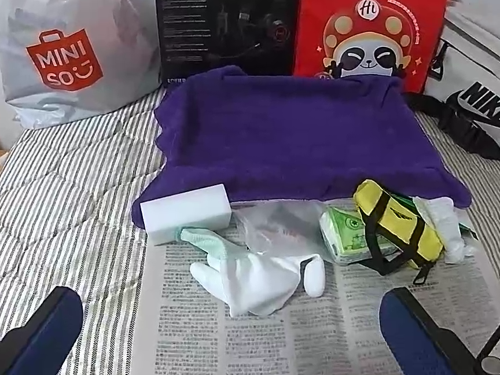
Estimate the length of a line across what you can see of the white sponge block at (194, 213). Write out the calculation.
Real size: about 8.0 cm
Edge pixels: (145, 225), (230, 205)
Apparent size = sqrt((230 - 145)^2 + (225 - 205)^2) = 87 px
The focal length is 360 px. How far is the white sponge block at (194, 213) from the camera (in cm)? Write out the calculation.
Depth = focal length * real size / apparent size = 360 * 8.0 / 87 = 33.1 cm
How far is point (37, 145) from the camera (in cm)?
46.9
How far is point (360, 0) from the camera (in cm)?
44.4
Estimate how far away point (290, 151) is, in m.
0.448
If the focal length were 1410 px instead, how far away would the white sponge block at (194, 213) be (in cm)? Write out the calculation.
Depth = focal length * real size / apparent size = 1410 * 8.0 / 87 = 129.7 cm
